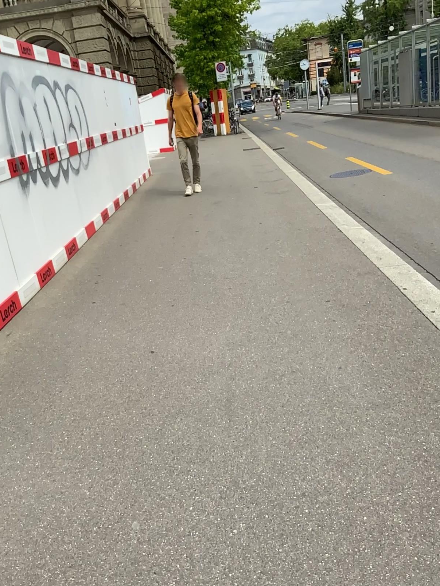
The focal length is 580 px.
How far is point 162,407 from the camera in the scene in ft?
9.34

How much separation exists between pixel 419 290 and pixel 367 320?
27.6 inches

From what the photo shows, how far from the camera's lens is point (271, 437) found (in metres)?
2.50

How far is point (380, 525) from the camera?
1915mm

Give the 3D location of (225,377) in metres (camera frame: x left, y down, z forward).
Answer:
(-0.03, 0.45, 3.10)

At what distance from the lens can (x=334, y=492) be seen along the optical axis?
82.8 inches

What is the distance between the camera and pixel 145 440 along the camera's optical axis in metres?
2.58

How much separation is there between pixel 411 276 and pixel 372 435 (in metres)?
2.25

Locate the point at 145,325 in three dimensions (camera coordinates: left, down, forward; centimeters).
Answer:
(51, 22, 396)

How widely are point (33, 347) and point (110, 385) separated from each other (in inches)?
36.7

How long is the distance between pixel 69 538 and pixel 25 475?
19.7 inches

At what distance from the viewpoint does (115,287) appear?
4.86 m

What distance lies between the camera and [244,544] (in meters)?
1.90

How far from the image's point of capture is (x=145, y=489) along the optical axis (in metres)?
2.24

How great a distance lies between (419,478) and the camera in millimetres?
2127

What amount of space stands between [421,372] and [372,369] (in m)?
0.24

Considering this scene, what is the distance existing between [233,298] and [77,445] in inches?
78.0

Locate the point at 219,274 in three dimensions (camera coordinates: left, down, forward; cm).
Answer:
(0, -16, 492)
